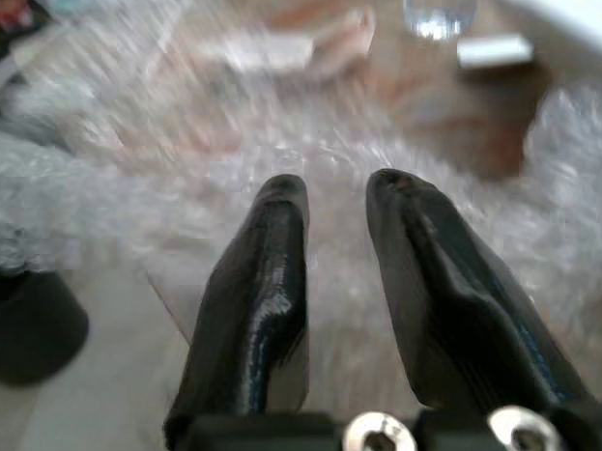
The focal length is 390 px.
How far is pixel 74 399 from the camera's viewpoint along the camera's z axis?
2.911ft

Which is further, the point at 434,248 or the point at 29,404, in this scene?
the point at 29,404

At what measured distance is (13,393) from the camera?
0.91m

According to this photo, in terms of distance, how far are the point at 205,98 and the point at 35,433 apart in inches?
39.40

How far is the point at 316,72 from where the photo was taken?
0.20 metres

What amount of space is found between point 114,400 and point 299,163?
933 millimetres

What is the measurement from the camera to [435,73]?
19.9cm

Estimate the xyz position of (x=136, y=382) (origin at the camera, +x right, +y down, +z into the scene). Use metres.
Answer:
(-0.374, 0.358, 0.894)

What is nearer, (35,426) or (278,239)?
(278,239)

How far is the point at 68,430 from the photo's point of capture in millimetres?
857

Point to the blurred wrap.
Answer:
(312, 137)

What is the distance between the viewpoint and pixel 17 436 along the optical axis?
86.2cm

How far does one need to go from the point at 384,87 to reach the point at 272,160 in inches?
2.87

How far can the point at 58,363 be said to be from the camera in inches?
33.99

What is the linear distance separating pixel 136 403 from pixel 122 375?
76 mm

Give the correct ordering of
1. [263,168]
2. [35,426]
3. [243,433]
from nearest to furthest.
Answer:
1. [243,433]
2. [263,168]
3. [35,426]

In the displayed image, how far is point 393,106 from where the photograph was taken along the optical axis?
0.18 metres

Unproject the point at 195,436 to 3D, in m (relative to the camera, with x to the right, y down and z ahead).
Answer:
(-0.014, 0.029, 0.053)
